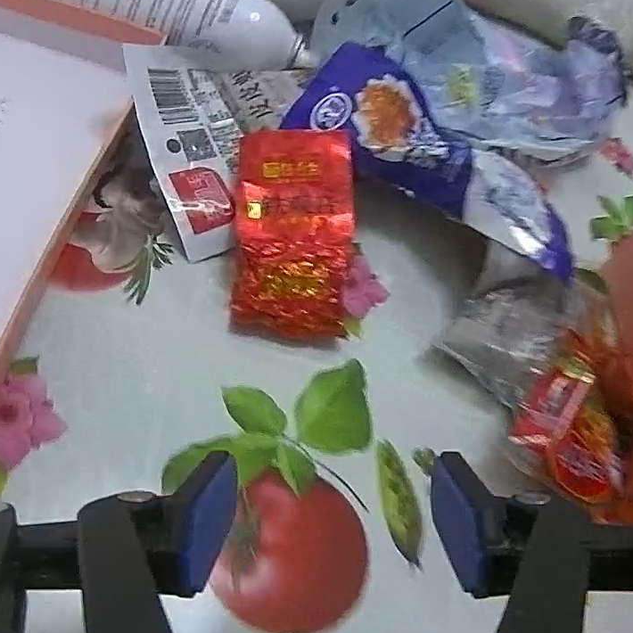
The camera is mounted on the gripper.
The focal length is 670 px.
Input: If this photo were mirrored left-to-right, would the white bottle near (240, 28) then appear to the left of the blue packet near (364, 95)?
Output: no
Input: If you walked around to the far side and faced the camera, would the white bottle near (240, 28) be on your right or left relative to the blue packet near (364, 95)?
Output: right
